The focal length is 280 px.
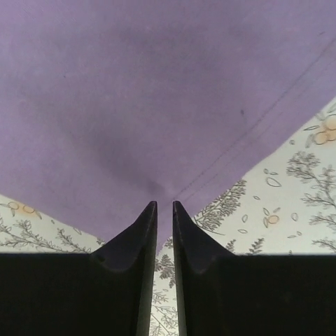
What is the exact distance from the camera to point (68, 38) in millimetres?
116

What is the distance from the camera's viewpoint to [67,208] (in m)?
0.171

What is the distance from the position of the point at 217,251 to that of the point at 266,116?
0.083m

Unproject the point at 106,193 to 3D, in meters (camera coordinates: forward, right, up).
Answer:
(0.165, -0.037, -0.015)

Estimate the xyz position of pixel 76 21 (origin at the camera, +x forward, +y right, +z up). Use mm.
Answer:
(112, -38, 60)

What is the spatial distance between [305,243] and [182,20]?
0.170m

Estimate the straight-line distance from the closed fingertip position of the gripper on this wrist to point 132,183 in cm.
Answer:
2.6

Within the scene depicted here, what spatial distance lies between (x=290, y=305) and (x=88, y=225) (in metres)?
0.166

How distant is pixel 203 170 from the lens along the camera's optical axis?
157 mm

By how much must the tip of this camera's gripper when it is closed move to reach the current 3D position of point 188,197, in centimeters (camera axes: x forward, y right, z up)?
(1.9, 1.4, 0.3)

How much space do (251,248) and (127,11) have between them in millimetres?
168

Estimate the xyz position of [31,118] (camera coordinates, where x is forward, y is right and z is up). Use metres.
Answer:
(0.136, -0.068, 0.024)

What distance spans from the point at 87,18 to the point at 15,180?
99 millimetres

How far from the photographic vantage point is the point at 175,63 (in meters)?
0.123

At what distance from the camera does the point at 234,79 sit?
128 mm

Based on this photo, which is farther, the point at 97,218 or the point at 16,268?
the point at 97,218

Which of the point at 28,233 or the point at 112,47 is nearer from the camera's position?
the point at 112,47

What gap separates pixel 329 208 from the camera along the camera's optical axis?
0.177m

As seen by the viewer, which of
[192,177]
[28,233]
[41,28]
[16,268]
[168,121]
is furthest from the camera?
[28,233]

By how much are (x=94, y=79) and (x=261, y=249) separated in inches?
6.33

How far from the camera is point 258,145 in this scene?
0.148 meters

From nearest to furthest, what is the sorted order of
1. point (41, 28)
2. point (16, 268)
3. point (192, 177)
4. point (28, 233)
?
1. point (16, 268)
2. point (41, 28)
3. point (192, 177)
4. point (28, 233)

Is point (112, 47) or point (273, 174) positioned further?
point (273, 174)

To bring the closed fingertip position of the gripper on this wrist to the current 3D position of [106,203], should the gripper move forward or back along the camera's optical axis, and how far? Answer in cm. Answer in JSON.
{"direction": "forward", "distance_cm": 2.1}

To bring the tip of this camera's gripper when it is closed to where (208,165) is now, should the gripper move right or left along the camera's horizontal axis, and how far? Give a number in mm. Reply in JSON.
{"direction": "right", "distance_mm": 25}

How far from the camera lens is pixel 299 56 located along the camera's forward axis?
12.2 cm

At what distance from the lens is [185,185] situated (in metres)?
0.163
